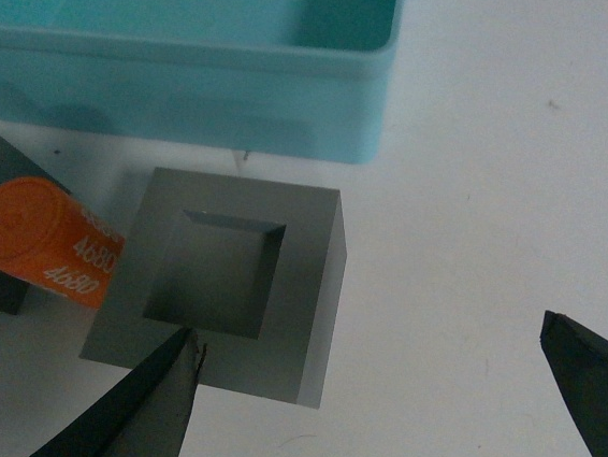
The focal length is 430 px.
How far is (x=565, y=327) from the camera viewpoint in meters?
0.092

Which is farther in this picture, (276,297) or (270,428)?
(270,428)

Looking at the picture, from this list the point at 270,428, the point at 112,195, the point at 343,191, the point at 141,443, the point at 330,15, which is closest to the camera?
the point at 141,443

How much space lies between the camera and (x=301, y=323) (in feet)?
0.543

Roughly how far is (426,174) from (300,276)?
144 millimetres

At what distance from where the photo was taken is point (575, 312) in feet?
0.759

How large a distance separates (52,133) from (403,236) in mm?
274

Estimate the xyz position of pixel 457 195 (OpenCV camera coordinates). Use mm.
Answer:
(98, -21, 270)

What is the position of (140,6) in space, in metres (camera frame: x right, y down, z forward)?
(-0.144, -0.194, 0.380)

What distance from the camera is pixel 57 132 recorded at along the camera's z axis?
33.2 cm

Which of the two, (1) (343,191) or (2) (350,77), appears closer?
(2) (350,77)

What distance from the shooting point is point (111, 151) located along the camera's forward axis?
0.319 meters

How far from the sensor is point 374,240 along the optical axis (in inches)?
10.39

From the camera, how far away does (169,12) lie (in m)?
0.372

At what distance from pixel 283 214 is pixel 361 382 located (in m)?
0.107

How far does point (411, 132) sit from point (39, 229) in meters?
0.227

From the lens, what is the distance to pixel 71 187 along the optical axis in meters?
0.309

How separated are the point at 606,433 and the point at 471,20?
0.332 m

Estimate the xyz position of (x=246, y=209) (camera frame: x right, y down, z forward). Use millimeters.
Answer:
(-25, -9, 190)

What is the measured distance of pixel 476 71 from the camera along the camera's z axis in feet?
1.017

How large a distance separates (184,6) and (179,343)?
36.2 cm

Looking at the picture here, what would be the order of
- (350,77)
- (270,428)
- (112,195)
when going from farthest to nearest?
(112,195)
(270,428)
(350,77)

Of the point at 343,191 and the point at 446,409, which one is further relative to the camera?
the point at 343,191
